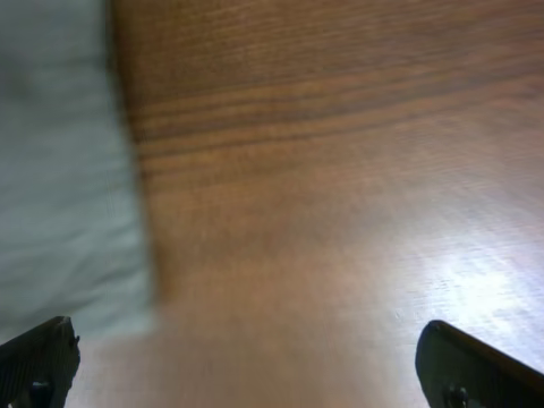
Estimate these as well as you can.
the spot at (129, 289) → the spot at (524, 282) length (metres) = 0.222
camera-to-spot at (260, 209) distance (metres) = 0.200
the spot at (218, 154) depth estimate (metres) = 0.193
the spot at (129, 289) z distance from camera (metres) = 0.209
distance camera to the spot at (524, 282) (metres) = 0.212
the spot at (383, 81) z-depth (metres) = 0.187
the spot at (366, 101) depth value (metres) = 0.188
the spot at (295, 105) z-depth (metres) = 0.188
